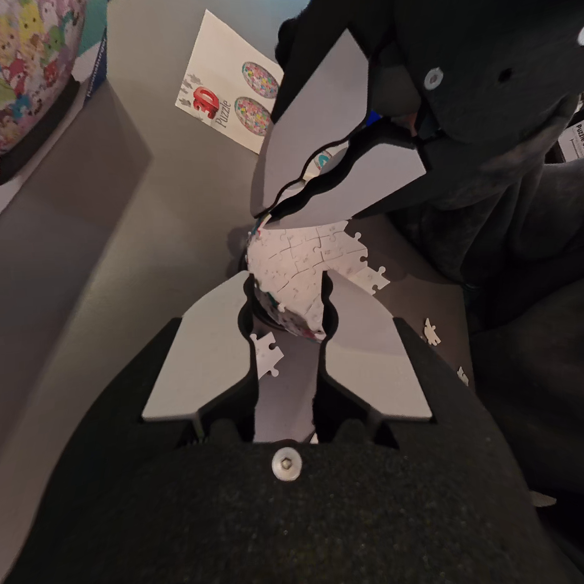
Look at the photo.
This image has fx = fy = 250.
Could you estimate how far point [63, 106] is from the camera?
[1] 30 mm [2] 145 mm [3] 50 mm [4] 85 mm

[2]

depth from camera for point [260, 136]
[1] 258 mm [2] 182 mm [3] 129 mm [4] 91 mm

[1]

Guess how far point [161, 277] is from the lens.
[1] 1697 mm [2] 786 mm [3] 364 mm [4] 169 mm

[4]

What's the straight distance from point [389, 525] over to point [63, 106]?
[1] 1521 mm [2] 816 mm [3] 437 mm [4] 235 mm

[4]

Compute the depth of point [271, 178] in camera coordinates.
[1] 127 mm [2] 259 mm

[1]

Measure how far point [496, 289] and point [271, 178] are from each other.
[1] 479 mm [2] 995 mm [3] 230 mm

[1]

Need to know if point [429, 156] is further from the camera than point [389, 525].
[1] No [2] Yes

[2]

